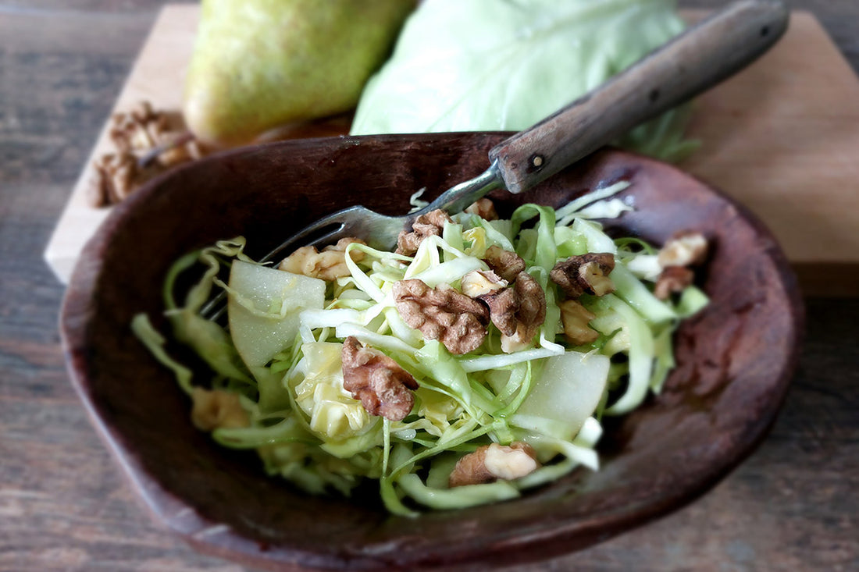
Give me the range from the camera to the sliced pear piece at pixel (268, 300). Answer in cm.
23.4
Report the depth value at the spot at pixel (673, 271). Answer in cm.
23.8
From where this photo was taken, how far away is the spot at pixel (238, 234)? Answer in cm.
24.4
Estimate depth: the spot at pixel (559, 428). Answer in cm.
22.2
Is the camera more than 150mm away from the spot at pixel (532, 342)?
Yes.
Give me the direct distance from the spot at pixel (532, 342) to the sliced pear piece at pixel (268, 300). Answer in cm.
7.6
